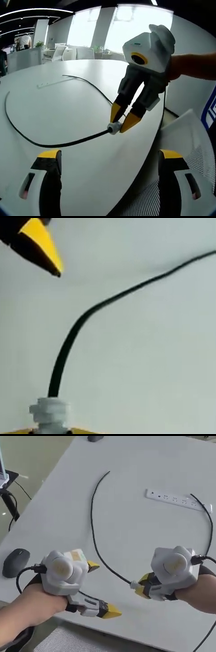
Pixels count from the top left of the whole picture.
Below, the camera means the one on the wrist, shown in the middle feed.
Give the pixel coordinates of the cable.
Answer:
(90, 312)

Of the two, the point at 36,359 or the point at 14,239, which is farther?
the point at 36,359

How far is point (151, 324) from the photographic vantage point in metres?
0.29

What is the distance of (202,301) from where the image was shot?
325 mm

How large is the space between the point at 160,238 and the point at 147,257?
0.08 meters

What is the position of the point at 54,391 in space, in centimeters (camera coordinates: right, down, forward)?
(-3.0, 3.9, 12.3)

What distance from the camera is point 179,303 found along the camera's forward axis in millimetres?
313

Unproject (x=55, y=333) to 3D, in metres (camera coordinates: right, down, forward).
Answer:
(-0.062, 0.009, 0.258)

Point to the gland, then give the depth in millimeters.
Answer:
[48, 423], 105 millimeters

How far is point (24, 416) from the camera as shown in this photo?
201mm

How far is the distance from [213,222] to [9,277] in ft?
1.69

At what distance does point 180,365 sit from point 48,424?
0.20 meters

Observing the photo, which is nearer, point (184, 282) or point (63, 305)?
point (63, 305)

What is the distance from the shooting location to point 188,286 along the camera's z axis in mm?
337

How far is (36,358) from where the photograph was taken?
0.24 metres

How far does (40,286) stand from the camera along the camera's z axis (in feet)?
0.96

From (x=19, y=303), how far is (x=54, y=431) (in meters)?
0.21

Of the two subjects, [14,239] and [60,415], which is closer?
[60,415]

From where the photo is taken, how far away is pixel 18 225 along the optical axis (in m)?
0.14
